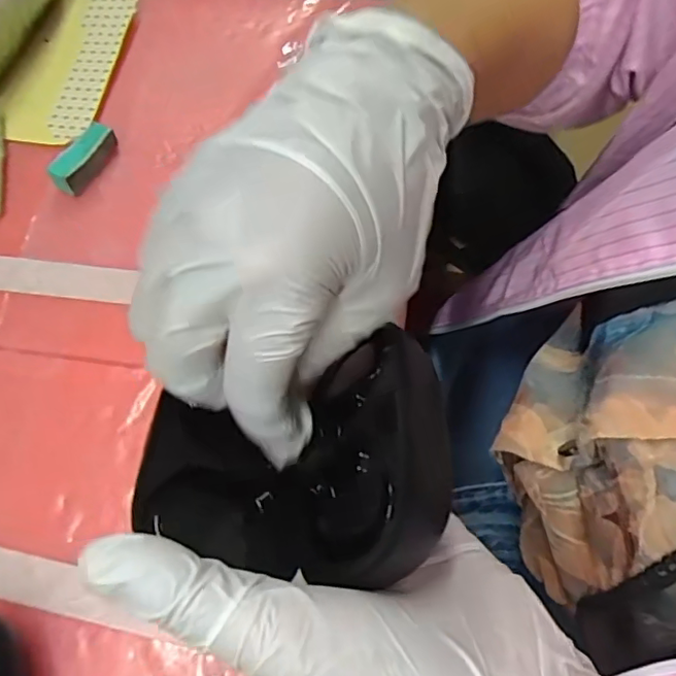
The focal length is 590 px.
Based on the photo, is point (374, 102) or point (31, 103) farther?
point (31, 103)

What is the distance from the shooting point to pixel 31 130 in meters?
0.335

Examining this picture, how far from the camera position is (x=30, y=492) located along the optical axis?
266mm

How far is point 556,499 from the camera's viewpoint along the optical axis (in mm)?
234

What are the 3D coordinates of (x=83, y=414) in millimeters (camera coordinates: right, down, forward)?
(-121, 37, 279)

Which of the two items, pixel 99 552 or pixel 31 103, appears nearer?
pixel 99 552

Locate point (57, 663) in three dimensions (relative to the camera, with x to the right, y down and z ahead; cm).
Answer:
(-11.7, 13.6, 24.5)

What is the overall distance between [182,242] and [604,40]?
0.202 meters

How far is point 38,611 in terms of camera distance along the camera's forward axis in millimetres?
250

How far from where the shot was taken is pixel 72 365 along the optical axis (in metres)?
0.287

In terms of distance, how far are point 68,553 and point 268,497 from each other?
11.8 centimetres

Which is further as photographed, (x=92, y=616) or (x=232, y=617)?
(x=92, y=616)

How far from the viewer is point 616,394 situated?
0.193 metres

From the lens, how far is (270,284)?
15.8cm

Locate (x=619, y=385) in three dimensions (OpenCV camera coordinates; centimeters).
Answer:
(9.3, 1.6, 19.4)

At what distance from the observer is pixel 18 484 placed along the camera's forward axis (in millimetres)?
267

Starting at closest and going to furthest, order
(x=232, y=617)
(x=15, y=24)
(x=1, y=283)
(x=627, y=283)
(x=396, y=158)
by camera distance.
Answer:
(x=232, y=617) → (x=396, y=158) → (x=627, y=283) → (x=1, y=283) → (x=15, y=24)

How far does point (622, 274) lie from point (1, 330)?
0.287m

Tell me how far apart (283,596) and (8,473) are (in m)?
0.178

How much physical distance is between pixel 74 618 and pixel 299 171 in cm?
21.2

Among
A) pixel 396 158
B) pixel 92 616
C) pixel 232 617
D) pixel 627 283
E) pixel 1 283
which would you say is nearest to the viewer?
pixel 232 617

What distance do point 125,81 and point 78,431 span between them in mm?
204

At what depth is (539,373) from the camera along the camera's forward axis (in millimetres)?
268
